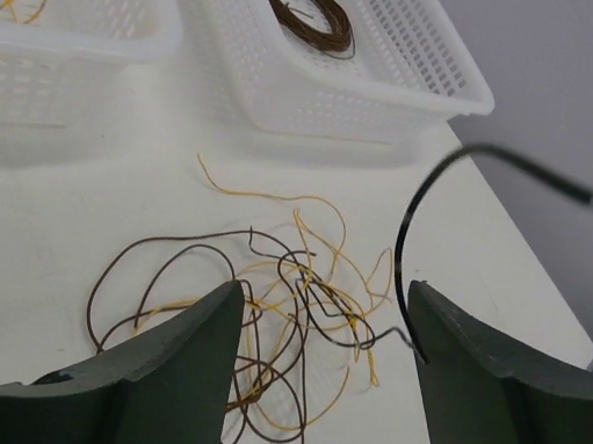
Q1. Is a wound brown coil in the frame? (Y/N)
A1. Y

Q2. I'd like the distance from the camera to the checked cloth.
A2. can't see any checked cloth

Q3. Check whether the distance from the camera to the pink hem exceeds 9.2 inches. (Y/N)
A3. not in the image

